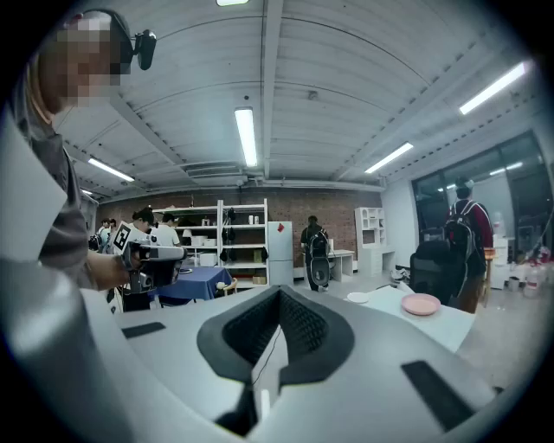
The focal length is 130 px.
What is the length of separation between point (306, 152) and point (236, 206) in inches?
74.52

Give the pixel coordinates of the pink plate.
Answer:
(421, 304)

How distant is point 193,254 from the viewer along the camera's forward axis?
2.436 m

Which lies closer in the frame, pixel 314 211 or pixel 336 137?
pixel 336 137

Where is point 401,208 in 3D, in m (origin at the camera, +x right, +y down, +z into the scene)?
(3.581, -0.424, 3.070)

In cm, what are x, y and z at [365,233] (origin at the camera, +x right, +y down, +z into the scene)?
(261.0, 33.5, 360.9)

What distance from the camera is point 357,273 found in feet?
10.741

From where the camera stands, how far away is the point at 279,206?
138.24 inches

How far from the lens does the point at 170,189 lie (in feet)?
10.251

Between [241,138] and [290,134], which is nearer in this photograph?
[241,138]

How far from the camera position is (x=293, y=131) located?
1958mm

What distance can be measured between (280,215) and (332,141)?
215.4cm

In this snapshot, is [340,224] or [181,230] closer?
[181,230]

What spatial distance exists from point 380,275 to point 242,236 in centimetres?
375.5

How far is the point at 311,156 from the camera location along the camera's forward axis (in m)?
2.704

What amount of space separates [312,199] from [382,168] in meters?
2.223

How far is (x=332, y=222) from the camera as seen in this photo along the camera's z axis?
361.1 centimetres

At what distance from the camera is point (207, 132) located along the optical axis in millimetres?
1770
